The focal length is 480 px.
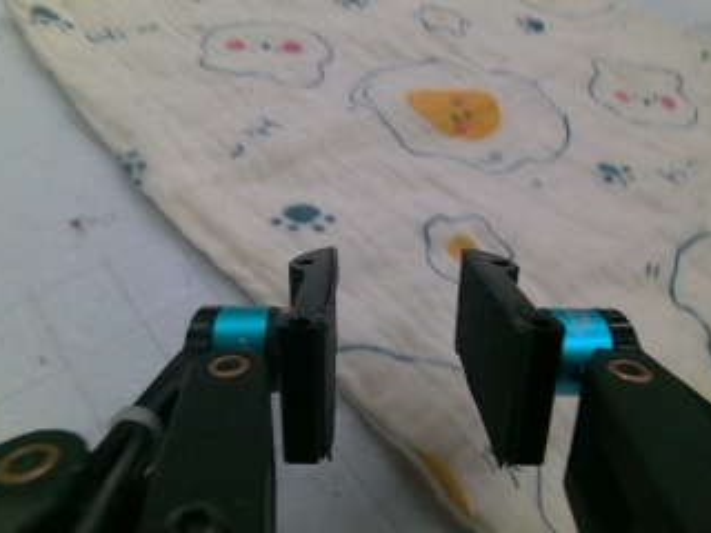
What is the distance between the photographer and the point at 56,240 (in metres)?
0.137

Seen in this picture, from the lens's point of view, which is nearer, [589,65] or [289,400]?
[289,400]

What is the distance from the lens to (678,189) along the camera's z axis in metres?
0.192

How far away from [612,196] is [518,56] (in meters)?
0.097

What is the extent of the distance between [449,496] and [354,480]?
22 mm

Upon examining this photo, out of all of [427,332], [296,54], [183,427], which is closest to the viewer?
[183,427]

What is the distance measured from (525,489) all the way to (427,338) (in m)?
0.044

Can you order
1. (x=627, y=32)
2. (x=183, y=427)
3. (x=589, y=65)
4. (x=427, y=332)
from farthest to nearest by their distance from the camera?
(x=627, y=32), (x=589, y=65), (x=427, y=332), (x=183, y=427)

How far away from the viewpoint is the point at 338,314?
13.5 centimetres

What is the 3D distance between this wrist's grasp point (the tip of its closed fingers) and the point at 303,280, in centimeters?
3.4

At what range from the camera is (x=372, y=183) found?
0.170m

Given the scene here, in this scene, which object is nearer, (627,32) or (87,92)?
(87,92)

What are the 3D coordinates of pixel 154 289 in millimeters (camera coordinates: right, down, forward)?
(-55, 6, 132)

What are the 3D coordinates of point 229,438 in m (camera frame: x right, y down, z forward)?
(-0.014, 0.020, 0.055)

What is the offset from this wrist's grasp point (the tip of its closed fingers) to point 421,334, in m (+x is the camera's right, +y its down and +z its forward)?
(0.010, 0.012, 0.022)

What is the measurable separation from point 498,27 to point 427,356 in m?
0.205

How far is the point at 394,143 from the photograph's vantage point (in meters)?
0.185

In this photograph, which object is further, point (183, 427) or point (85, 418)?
point (85, 418)

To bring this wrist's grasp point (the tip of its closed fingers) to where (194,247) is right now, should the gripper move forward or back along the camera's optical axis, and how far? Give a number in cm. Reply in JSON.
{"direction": "forward", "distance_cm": 2.9}

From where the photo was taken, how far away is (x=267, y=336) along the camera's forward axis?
7.8 cm

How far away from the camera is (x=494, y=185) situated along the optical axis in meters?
0.178

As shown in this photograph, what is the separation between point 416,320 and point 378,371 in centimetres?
2.0

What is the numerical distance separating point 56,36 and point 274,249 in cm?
14.4

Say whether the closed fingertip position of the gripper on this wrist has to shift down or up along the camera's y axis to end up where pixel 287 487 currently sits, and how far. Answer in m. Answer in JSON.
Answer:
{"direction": "down", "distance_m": 0.042}

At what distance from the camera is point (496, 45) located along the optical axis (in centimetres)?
24.4

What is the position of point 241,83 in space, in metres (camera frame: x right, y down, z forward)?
(-0.046, -0.074, 0.195)

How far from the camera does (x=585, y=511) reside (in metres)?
0.069
